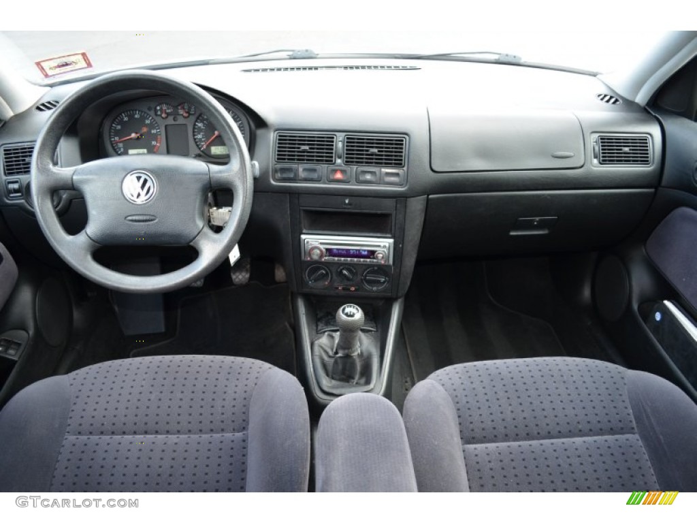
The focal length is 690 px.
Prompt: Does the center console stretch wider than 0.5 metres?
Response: no

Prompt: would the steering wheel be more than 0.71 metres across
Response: no

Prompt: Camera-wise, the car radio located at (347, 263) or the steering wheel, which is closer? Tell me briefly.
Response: It's the steering wheel.

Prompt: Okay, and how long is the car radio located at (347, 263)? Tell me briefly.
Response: Roughly 0.18 metres at its longest.

